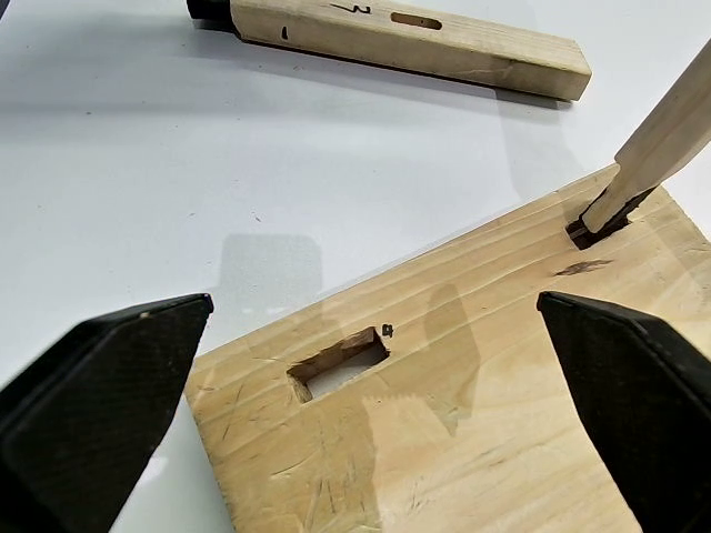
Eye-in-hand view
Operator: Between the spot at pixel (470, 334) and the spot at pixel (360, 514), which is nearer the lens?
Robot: the spot at pixel (360, 514)
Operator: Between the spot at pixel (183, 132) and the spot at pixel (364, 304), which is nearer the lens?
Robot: the spot at pixel (364, 304)
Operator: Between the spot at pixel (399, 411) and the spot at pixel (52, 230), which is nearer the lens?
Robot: the spot at pixel (399, 411)
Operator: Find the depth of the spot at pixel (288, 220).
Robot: around 16.8 cm
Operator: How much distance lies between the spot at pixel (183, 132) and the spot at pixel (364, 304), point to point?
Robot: around 13.9 cm
